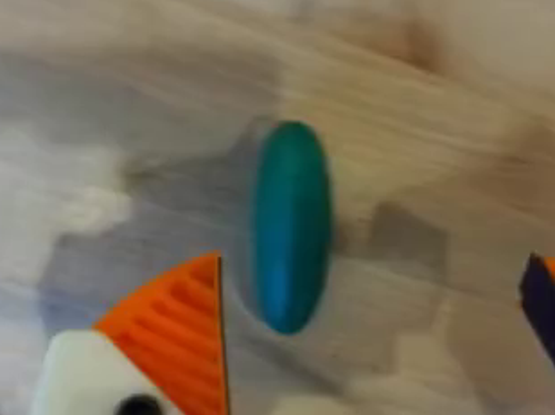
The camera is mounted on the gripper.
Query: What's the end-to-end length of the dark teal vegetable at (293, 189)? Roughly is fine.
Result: 0.09 m
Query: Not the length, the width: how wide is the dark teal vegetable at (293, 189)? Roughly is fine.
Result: 0.03 m
